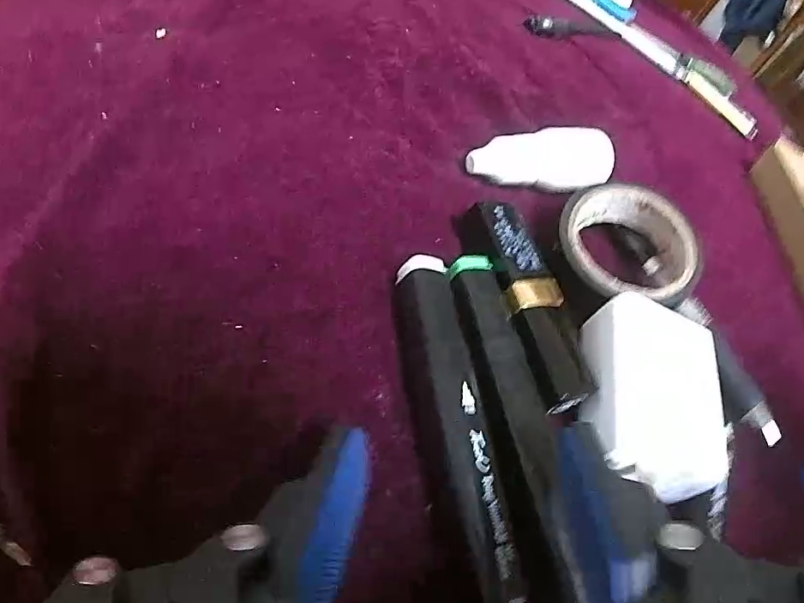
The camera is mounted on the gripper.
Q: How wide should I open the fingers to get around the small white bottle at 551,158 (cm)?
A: about 2.5 centimetres
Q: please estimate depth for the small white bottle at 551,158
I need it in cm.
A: about 21.1 centimetres
